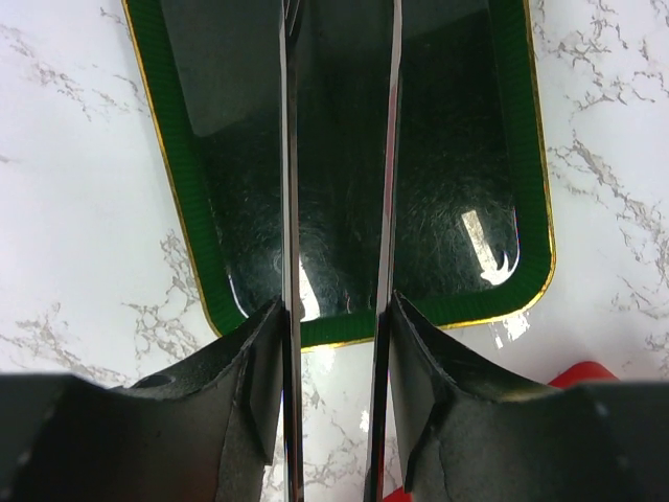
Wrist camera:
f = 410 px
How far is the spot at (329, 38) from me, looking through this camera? Roughly 20.7 cm.
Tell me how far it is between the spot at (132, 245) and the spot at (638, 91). Roughly 28.6 cm.
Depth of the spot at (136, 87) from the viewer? Roughly 22.2 cm.
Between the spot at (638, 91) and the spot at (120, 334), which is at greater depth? The spot at (120, 334).
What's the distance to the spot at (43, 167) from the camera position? Roughly 23.4 cm.
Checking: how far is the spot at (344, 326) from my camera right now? Roughly 22.5 cm.
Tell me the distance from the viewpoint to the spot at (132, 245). Roughly 23.9 cm.
